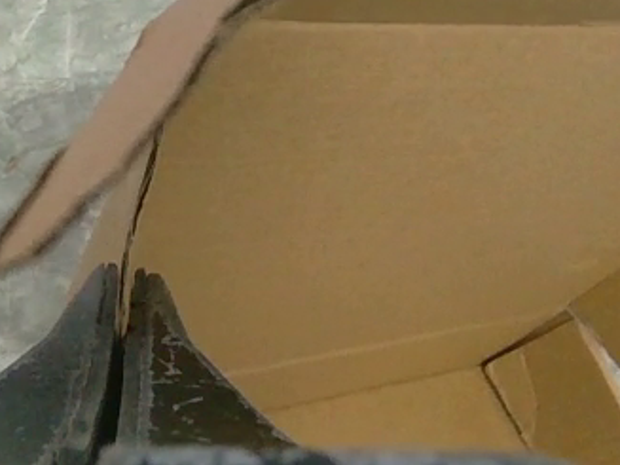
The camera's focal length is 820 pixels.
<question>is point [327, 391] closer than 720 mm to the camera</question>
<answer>Yes</answer>
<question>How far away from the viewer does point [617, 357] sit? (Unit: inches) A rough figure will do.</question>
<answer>About 14 in</answer>
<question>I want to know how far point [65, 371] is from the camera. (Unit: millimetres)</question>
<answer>About 92 mm</answer>
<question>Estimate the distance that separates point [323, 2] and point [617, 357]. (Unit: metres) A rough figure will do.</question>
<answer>About 0.26 m</answer>
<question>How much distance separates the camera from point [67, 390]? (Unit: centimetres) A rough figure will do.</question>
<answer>About 9 cm</answer>
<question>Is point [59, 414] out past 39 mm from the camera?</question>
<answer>Yes</answer>
